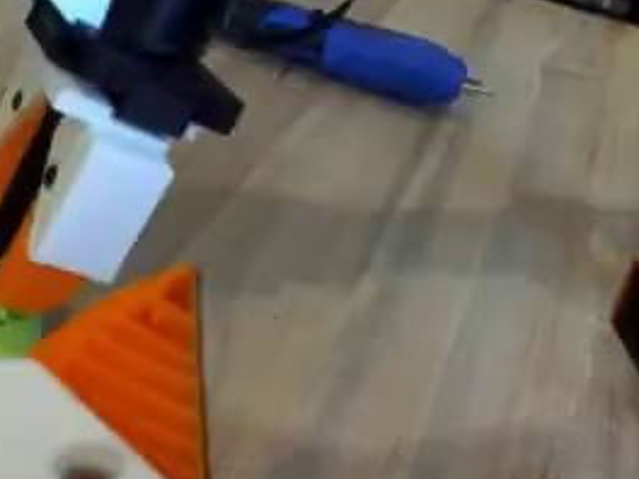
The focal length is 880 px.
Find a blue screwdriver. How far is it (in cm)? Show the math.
Location: (390, 64)
Edge pixels: (351, 86), (371, 24)
Size in the image = sqrt((371 - 351)^2 + (86 - 24)^2) = 65 px
Actual size ≈ 4.8 cm
Depth = focal length * actual size / size in the image = 880 * 4.8 / 65 = 65.0 cm
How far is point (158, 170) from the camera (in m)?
0.333
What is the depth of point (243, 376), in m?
0.407
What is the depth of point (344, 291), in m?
0.469
